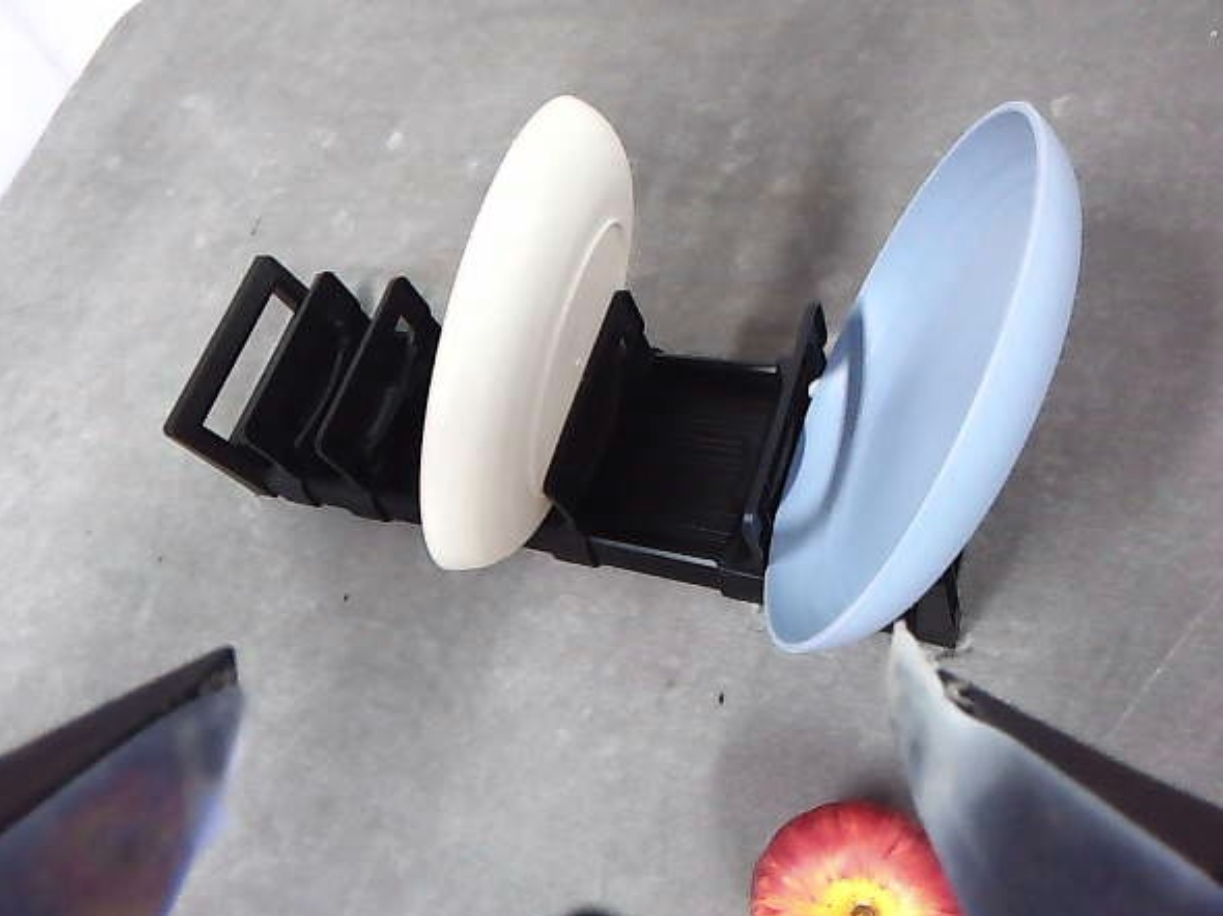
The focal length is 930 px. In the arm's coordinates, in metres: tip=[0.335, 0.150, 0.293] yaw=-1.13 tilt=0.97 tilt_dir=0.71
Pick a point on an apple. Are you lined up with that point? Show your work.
Apple: at (861, 902)
Where the gripper would land, going straight down: (797, 899)
Offset right in the picture ≈ 0.019 m
Offset up in the picture ≈ -0.001 m
Picture right, in the arm's axes = (cos(yaw), sin(yaw)) = (cos(-1.13), sin(-1.13)) = (0.427, -0.904)
Picture up, in the arm's axes = (-sin(yaw), cos(yaw)) = (0.904, 0.427)
Move = offset right × picture right + offset up × picture up = 0.019 × (0.427, -0.904) + (-0.001) × (0.904, 0.427) = (0.007, -0.018) m
Target = tip + move = (0.335, 0.150) + (0.007, -0.018) = (0.342, 0.132) m
Length of the move = √(0.007² + (-0.018)²) = 0.019 m
Lined up (within 0.02 m)? 0.019 < 0.02, so yes
